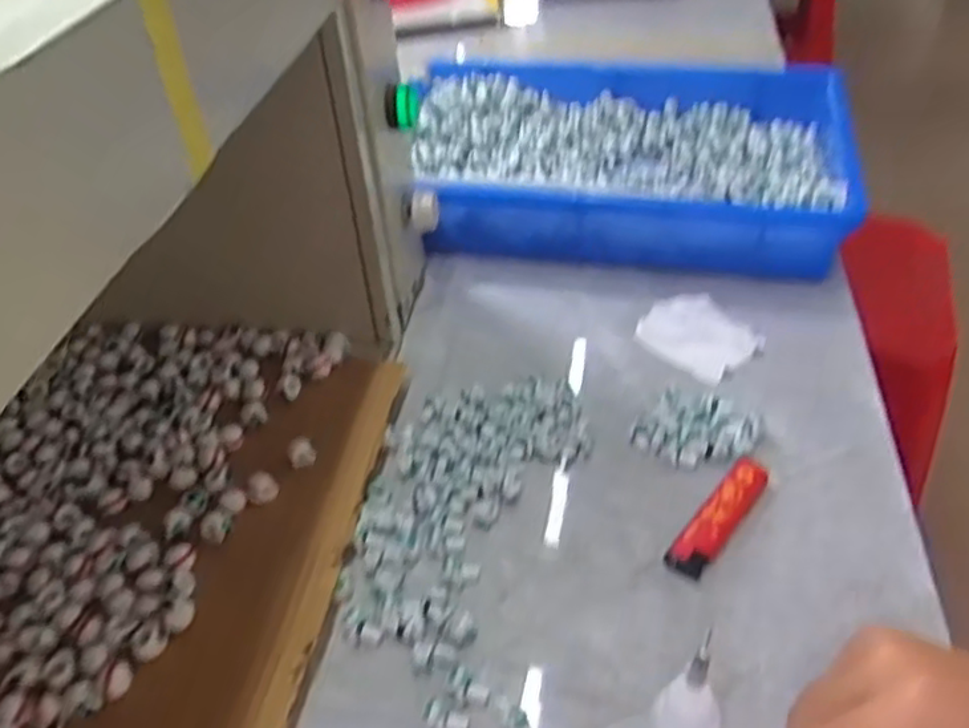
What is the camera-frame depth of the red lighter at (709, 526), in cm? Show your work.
Edges: (760, 463), (676, 571)
Real size across the view: about 6.9 cm
Size in the image = sqrt((760 - 676)^2 + (571 - 463)^2) = 137 px
Focal length: about 810 px
Distance = focal length * real size / size in the image = 810 * 6.9 / 137 = 40.8 cm
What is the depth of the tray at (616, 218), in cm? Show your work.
Edges: (416, 178), (864, 181)
Real size across the view: about 36.2 cm
Size in the image = sqrt((864 - 416)^2 + (181 - 178)^2) = 448 px
Distance = focal length * real size / size in the image = 810 * 36.2 / 448 = 65.5 cm
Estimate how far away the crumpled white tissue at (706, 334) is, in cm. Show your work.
Edges: (654, 304), (738, 368)
Real size across the view: about 6.8 cm
Size in the image = sqrt((738 - 654)^2 + (368 - 304)^2) = 106 px
Distance = focal length * real size / size in the image = 810 * 6.8 / 106 = 52.0 cm
